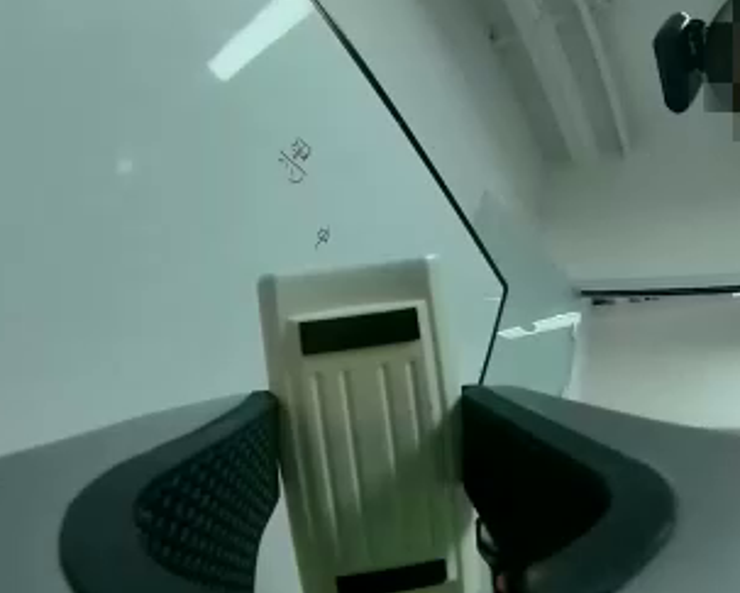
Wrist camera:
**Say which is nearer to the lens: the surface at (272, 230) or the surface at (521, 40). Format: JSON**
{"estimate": "surface at (272, 230)"}

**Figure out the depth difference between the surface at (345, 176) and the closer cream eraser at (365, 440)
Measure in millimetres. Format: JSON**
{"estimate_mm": 419}

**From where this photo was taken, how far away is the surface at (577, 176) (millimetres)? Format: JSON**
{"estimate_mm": 2176}

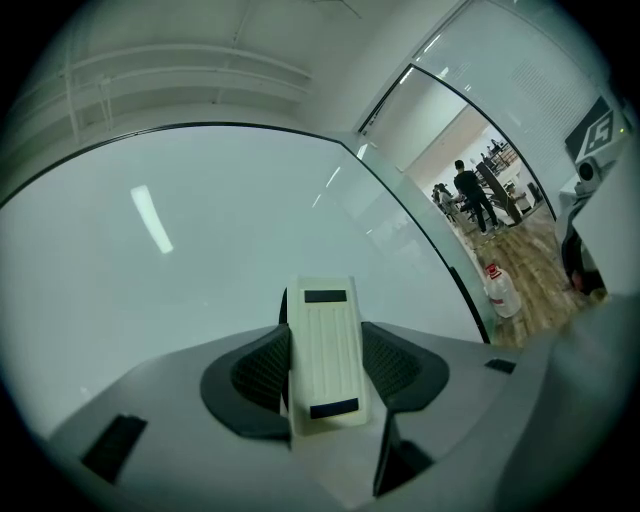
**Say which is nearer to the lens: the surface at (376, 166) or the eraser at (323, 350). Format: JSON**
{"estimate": "eraser at (323, 350)"}

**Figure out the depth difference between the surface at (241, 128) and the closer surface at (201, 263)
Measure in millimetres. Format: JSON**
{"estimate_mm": 126}

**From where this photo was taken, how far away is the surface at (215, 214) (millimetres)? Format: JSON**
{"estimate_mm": 130}

